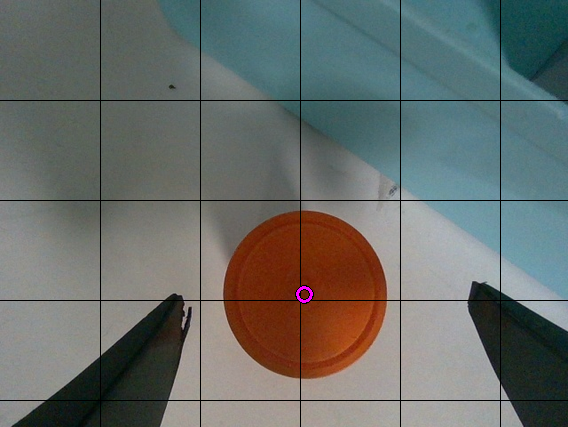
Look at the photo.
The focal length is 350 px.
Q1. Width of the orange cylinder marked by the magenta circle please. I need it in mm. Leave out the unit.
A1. 46

